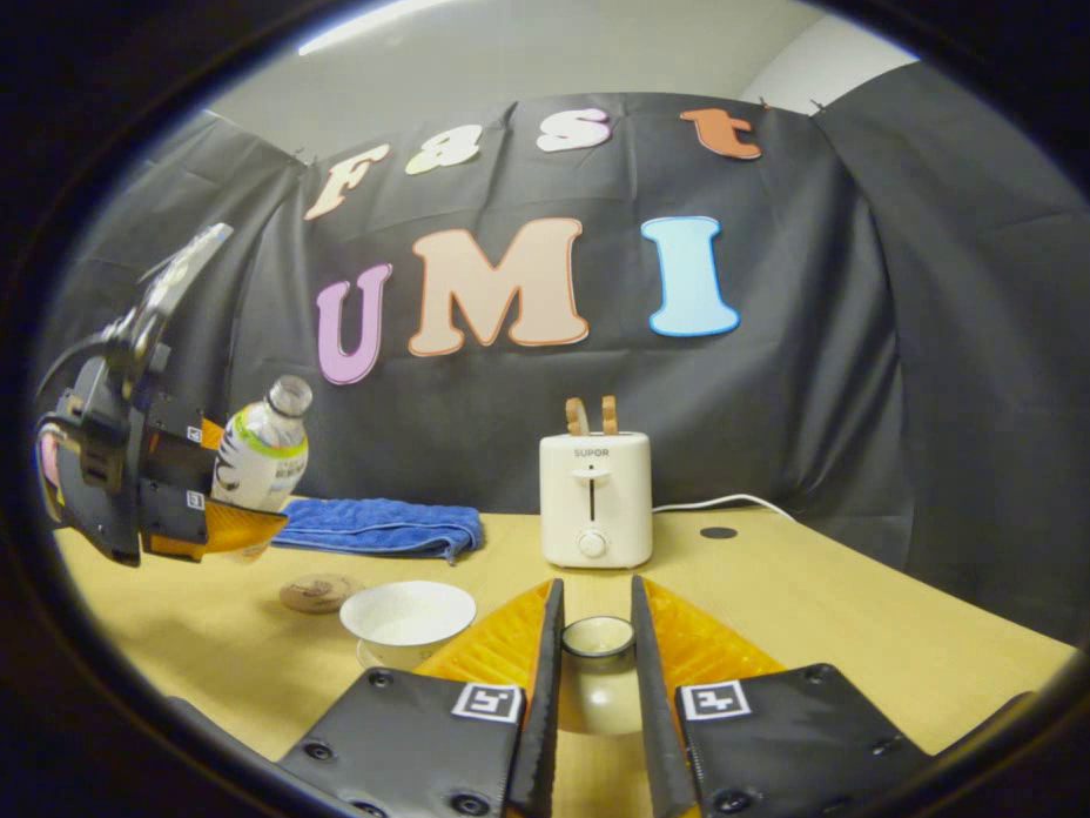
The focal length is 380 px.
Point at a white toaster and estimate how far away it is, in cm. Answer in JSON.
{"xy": [597, 464], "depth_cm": 40.3}
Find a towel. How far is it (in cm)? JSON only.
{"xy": [357, 525], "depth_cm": 43.4}
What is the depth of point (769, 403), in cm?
63.9
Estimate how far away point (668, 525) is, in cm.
60.2
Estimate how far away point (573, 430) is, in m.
0.506
